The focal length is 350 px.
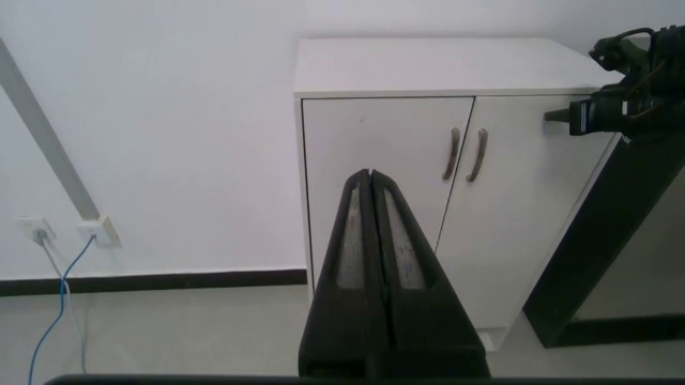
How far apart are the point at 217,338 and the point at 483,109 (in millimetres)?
766

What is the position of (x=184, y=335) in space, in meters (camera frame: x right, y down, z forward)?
(-0.379, 0.330, 0.845)

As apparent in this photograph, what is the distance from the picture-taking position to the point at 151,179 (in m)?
0.72

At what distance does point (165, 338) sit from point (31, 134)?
51.5 centimetres

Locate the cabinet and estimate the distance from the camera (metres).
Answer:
[450,160], 0.459 metres

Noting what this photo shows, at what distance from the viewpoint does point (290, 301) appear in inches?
35.86

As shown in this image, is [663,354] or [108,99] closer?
[108,99]

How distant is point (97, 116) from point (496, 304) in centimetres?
82.7

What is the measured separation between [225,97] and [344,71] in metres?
0.28

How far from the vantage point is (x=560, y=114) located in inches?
16.31

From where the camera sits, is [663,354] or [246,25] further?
[663,354]

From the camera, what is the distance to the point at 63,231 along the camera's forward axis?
0.79 metres

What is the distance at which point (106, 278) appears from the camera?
0.89 metres

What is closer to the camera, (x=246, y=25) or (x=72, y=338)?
(x=246, y=25)

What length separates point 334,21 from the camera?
568 millimetres

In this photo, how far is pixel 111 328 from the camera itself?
33.63 inches

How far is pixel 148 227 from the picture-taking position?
799mm

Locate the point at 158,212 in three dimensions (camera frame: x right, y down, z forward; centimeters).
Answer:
(-40.4, 3.1, 77.5)
